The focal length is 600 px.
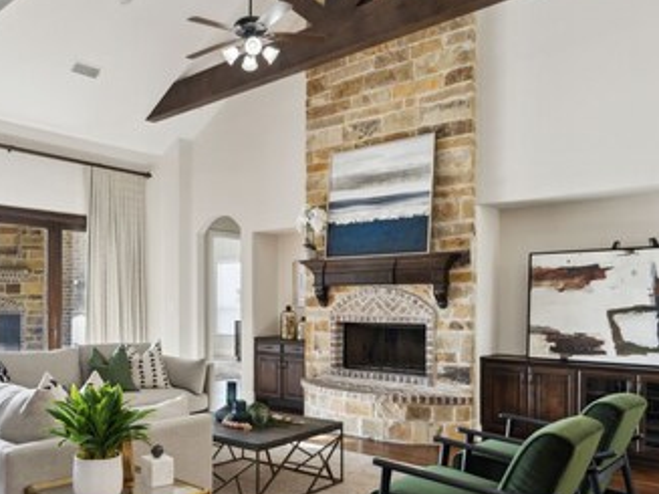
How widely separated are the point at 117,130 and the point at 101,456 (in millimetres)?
5818

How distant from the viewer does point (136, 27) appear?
6.09 metres

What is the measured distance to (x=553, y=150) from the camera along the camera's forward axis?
224 inches

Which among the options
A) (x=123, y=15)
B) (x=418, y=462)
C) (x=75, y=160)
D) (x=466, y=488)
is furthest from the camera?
(x=75, y=160)

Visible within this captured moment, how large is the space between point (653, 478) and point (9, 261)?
6.47m

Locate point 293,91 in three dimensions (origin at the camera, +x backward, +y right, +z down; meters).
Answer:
(-7.17, -0.47, -1.78)

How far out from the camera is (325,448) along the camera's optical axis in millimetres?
4465

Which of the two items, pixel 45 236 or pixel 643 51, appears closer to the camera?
pixel 643 51

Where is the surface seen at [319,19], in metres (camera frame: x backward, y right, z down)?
(-5.69, -0.14, -2.03)

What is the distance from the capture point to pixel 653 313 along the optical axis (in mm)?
5360

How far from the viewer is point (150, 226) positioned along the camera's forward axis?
782cm

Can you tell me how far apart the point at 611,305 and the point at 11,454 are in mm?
4965

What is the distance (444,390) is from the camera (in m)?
5.73

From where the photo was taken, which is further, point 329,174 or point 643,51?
point 329,174

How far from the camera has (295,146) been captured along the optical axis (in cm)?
710

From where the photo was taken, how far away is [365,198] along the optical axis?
634 centimetres

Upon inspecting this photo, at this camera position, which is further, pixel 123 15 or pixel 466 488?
pixel 123 15

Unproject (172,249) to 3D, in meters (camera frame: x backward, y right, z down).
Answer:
(-7.60, -2.07, 0.02)

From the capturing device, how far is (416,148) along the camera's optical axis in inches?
241

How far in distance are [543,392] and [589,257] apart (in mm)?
1232

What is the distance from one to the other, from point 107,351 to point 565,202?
4.52 metres

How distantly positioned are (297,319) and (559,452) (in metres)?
5.01

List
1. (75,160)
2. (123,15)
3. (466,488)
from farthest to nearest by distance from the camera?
1. (75,160)
2. (123,15)
3. (466,488)
